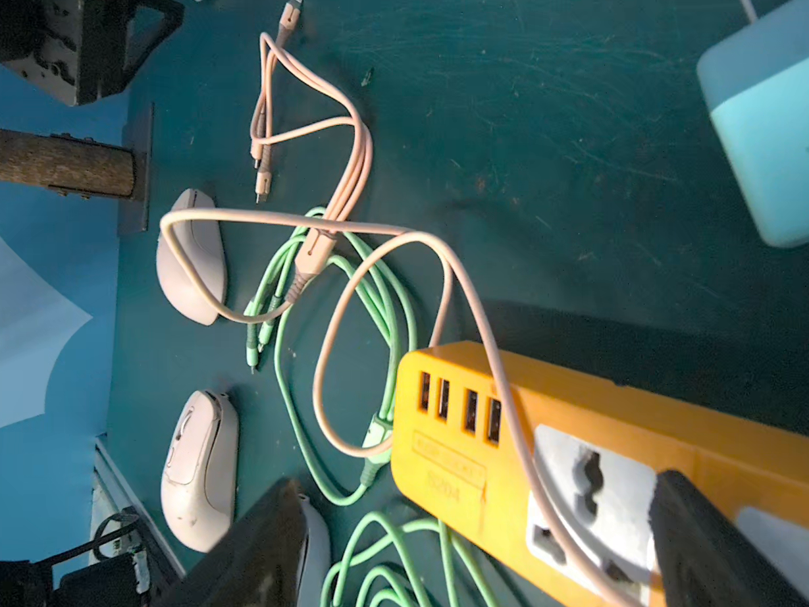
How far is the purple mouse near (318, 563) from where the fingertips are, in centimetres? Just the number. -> 19
